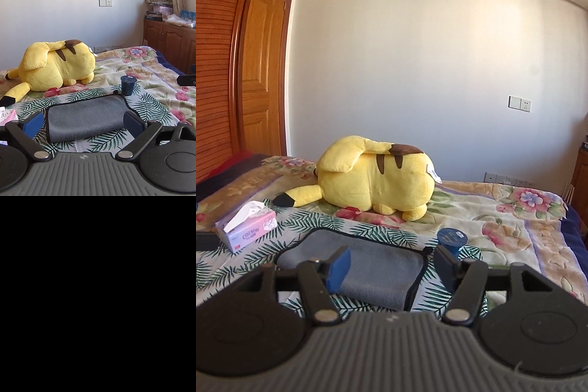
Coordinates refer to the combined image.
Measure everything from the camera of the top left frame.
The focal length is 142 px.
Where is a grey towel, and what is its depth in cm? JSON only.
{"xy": [84, 116], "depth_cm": 45.6}
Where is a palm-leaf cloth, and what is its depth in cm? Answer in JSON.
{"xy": [146, 106], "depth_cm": 50.0}
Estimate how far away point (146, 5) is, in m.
1.645
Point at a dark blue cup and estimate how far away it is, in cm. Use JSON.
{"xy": [127, 84], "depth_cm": 54.2}
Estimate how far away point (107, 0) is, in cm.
151.8
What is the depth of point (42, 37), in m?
1.529
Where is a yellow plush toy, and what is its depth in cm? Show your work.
Location: (56, 70)
Edges: (36, 42), (49, 89)
Apparent size = √((49 - 36)² + (89 - 42)²) = 49 px
True size ≈ 23.0 cm
Distance = focal length × true size / apparent size = 142 × 23.0 / 49 = 66.7 cm
